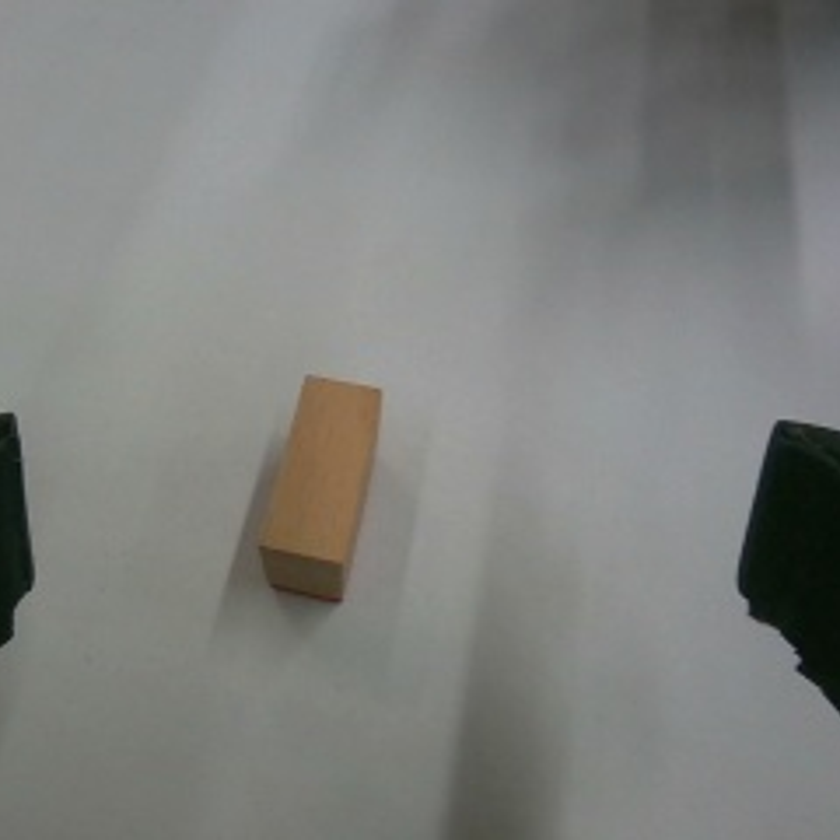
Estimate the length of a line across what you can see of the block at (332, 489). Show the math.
Physical size ≈ 1.7 cm
Endpoints: (275, 476), (367, 498)
Size in the image = √((367 − 275)² + (498 − 476)²) = 95 px
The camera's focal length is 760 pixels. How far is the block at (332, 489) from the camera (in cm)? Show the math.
Distance from the camera = focal length × physical size ÷ size in the image = 760 × 1.7 ÷ 95 = 13.6 cm
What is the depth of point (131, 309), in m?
0.184
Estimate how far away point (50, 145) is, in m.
0.213
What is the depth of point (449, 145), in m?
0.208
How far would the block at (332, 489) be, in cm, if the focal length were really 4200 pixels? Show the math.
Distance from the camera = focal length × physical size ÷ size in the image = 4200 × 1.7 ÷ 95 = 75.2 cm
